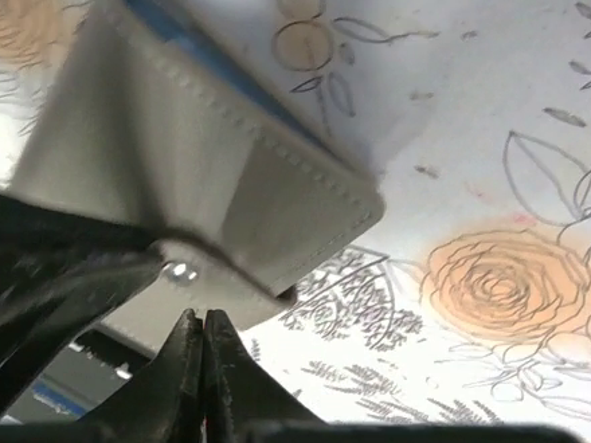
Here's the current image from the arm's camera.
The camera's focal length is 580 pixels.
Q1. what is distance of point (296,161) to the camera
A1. About 0.121 m

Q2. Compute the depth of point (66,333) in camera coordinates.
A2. About 0.130 m

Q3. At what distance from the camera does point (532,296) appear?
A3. About 0.150 m

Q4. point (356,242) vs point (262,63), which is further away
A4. Point (356,242)

